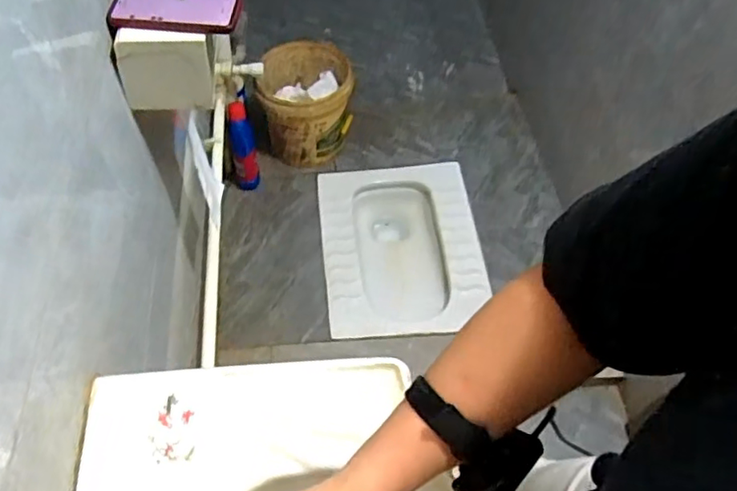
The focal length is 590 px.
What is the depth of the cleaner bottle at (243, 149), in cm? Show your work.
Edge pixels: (236, 98), (248, 190)
Physical size ≈ 24.2 cm
Apparent size = √((248 - 236)² + (190 - 98)²) = 93 px
Depth = focal length · physical size / apparent size = 590 · 24.2 / 93 = 153.5 cm
